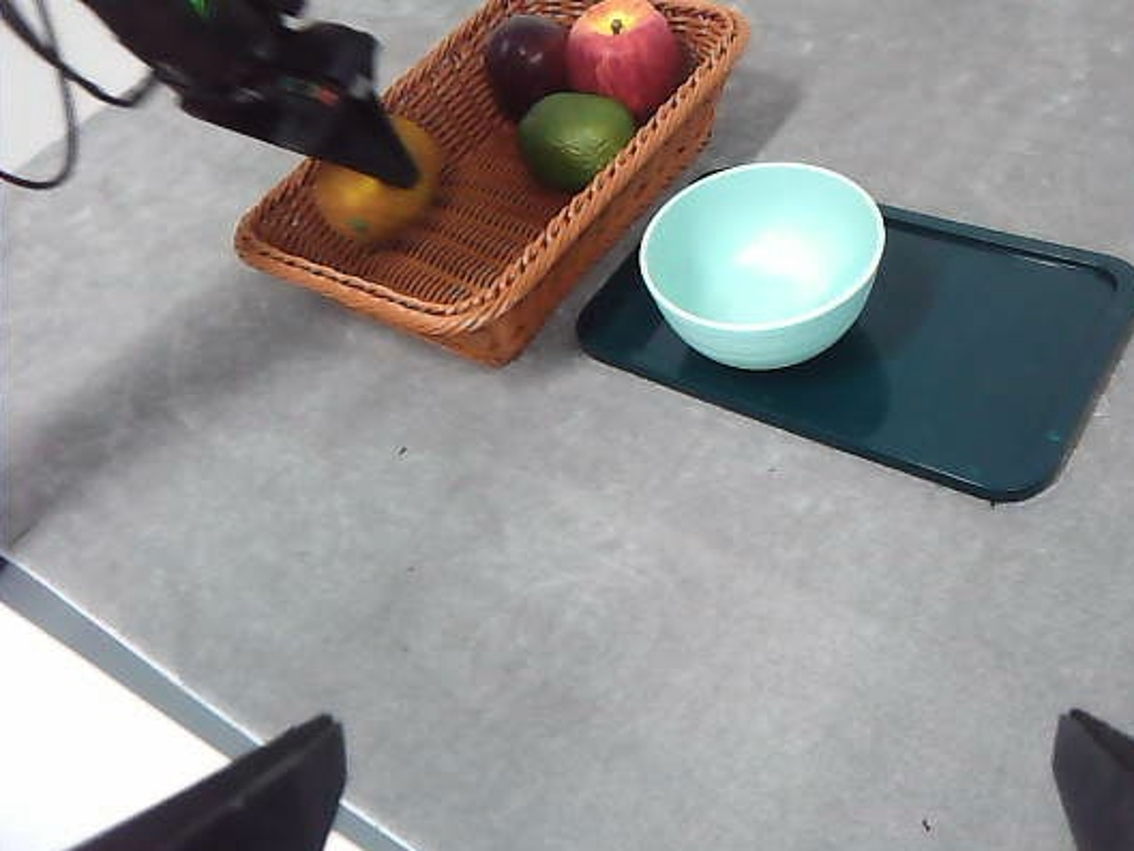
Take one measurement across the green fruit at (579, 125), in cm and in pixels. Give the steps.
Actual size ~ 5.9 cm
Edge pixels: (534, 171), (607, 98)
Apparent size = sqrt((607 - 534)**2 + (171 - 98)**2) = 103 px
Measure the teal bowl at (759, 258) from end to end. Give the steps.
Actual size ~ 11.6 cm
Edge pixels: (650, 225), (867, 297)
Apparent size = sqrt((867 - 650)**2 + (297 - 225)**2) = 229 px
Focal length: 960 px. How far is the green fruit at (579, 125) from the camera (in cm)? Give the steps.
Depth = focal length * actual size / apparent size = 960 * 5.9 / 103 = 55.0 cm
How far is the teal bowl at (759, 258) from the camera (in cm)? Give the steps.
Depth = focal length * actual size / apparent size = 960 * 11.6 / 229 = 48.6 cm
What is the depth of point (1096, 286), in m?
0.494
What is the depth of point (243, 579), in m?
0.478
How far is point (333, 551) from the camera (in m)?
0.479
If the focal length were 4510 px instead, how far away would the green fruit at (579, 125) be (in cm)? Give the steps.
Depth = focal length * actual size / apparent size = 4510 * 5.9 / 103 = 258.3 cm
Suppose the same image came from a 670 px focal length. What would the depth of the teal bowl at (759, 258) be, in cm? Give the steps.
Depth = focal length * actual size / apparent size = 670 * 11.6 / 229 = 33.9 cm
